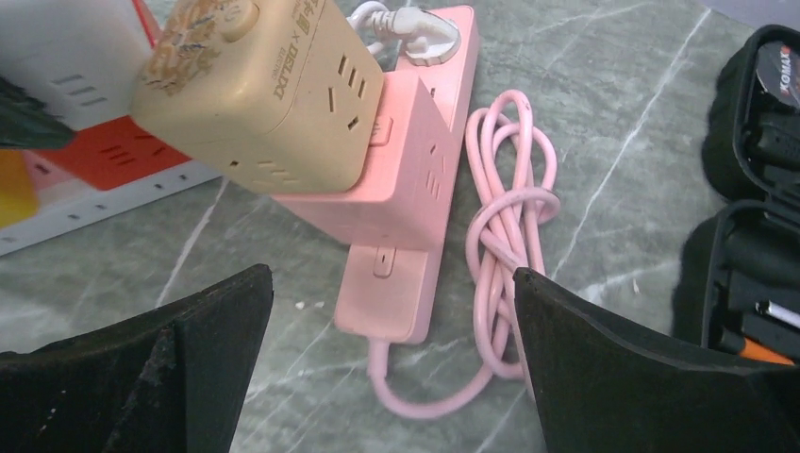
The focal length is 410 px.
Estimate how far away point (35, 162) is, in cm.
19.4
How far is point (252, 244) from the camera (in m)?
0.23
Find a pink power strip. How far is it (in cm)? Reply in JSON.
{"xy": [384, 217], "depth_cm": 16.5}
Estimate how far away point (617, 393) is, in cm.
7.5
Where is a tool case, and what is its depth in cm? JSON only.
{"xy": [748, 306], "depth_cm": 24.5}
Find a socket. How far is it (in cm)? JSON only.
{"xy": [259, 89], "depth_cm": 10.8}
